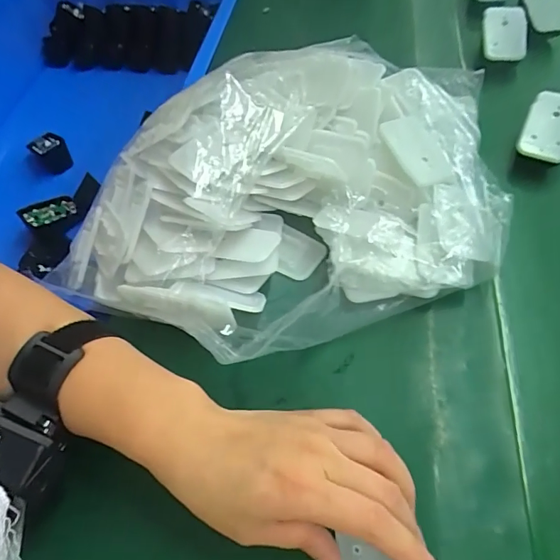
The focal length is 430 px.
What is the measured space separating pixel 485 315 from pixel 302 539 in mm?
193

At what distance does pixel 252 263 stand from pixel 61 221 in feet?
1.12

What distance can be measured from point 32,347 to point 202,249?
0.415 feet

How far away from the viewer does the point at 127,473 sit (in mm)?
260

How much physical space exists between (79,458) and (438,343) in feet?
0.80

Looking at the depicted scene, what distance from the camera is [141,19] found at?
25.59 inches

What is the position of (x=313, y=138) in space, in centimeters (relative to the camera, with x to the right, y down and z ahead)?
(2.8, -11.5, 35.4)

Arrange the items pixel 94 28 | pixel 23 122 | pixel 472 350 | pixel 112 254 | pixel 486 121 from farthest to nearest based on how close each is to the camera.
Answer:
pixel 23 122 > pixel 94 28 > pixel 486 121 > pixel 112 254 > pixel 472 350

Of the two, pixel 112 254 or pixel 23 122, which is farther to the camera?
pixel 23 122

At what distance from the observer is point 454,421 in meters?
0.28

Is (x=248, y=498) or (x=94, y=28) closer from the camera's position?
(x=248, y=498)

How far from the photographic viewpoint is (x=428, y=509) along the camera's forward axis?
0.851ft

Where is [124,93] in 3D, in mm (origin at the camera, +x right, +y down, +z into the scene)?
(-268, -320, 745)

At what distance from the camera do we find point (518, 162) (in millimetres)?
390

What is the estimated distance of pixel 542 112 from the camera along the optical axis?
369 millimetres

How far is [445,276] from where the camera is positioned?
0.28 m

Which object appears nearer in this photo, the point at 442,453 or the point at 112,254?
the point at 442,453

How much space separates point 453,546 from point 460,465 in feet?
0.14

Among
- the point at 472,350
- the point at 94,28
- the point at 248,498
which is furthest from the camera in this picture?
the point at 94,28

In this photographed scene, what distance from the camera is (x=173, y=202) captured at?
332mm

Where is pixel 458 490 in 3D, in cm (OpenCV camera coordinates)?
(10.7, 12.5, 25.9)

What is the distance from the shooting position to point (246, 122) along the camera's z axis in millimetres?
335

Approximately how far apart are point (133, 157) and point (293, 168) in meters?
0.14
